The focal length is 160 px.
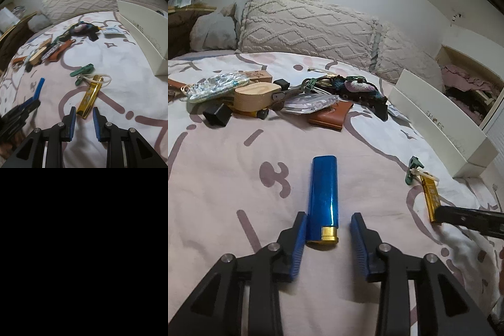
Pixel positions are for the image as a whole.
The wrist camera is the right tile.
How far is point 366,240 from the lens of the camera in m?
0.084

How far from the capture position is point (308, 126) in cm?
19.5

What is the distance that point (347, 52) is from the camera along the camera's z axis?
63.2 cm

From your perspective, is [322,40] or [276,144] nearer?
[276,144]

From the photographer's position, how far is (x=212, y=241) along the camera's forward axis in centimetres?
7.0

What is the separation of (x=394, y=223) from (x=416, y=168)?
9.9 cm

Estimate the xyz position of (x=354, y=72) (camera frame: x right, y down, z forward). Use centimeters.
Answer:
(5.8, -28.3, 41.1)

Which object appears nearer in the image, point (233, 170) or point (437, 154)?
point (233, 170)

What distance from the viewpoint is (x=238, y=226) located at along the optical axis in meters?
0.085

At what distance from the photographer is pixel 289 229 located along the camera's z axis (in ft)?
0.300

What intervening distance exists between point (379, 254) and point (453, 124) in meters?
0.325

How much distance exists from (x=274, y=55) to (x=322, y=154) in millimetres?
365

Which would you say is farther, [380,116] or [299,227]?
[380,116]

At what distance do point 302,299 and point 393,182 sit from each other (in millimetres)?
146

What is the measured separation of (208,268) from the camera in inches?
2.25

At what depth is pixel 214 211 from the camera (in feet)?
0.275

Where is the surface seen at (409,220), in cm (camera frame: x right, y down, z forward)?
(7.3, 5.0, 13.9)
